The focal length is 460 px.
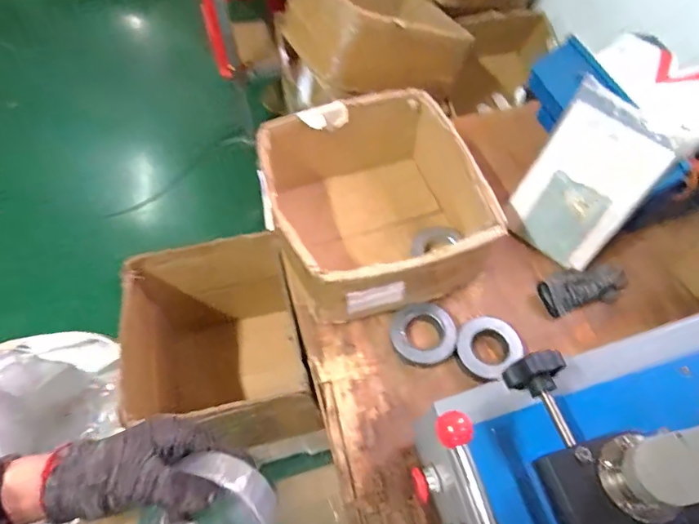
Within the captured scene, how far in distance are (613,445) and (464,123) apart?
763 millimetres

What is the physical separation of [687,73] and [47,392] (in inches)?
53.05

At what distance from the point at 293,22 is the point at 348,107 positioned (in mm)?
533

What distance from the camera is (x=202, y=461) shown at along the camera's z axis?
35.0 cm

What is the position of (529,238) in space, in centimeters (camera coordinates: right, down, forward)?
(33.3, -4.3, 85.7)

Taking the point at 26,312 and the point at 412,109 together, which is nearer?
the point at 412,109

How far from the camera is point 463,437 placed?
402mm

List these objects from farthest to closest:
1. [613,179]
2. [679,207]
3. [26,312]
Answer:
1. [26,312]
2. [679,207]
3. [613,179]

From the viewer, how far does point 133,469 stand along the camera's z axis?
0.331 meters

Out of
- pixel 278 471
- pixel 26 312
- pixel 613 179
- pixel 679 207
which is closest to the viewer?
pixel 613 179

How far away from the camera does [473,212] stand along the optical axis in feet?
2.853

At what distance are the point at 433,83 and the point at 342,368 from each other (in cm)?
65.1

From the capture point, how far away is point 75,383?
3.226ft

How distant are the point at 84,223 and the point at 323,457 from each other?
1.298 meters

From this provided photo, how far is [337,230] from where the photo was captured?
34.35 inches

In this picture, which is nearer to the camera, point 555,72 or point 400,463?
point 400,463

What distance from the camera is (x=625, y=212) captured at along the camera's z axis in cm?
76.5

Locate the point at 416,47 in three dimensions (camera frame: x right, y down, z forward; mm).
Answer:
(136, -439, 950)

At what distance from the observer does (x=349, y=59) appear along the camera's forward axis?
3.191 feet

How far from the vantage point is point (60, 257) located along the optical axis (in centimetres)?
169.3

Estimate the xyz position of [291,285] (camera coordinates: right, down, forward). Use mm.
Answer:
(-99, 39, 786)

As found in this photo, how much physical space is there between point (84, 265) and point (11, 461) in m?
1.528

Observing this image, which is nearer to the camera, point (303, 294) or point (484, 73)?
point (303, 294)
